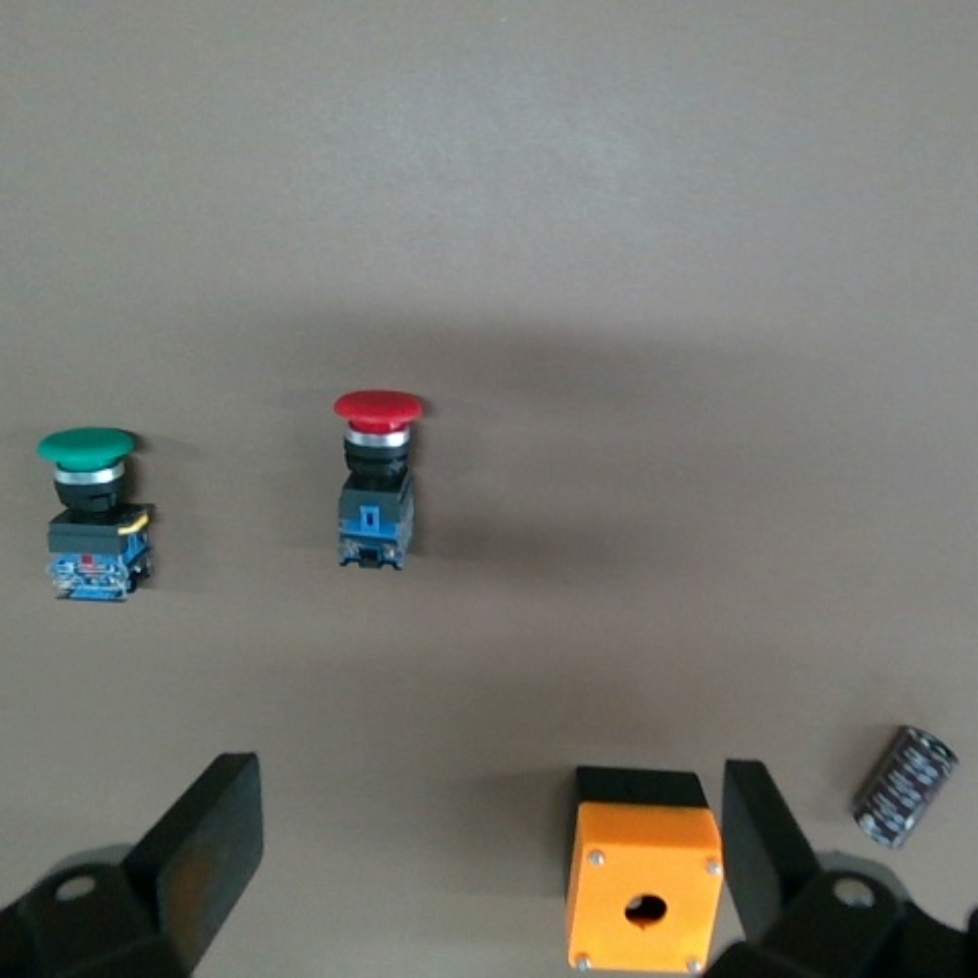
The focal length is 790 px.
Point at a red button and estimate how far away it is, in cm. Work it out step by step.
Pixel: (375, 412)
Edge pixels: (337, 411), (422, 411)
Size in the image = 422 − 337 = 85 px
Physical size ≈ 3.7 cm
Distance from the camera = focal length × physical size / size in the image = 790 × 3.7 / 85 = 34.4 cm
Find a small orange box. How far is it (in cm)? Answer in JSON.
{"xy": [648, 860], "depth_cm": 38.8}
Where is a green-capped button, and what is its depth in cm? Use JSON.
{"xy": [82, 449], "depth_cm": 35.0}
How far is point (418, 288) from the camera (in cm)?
36.2
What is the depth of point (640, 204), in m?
0.355
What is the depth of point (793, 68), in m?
0.340
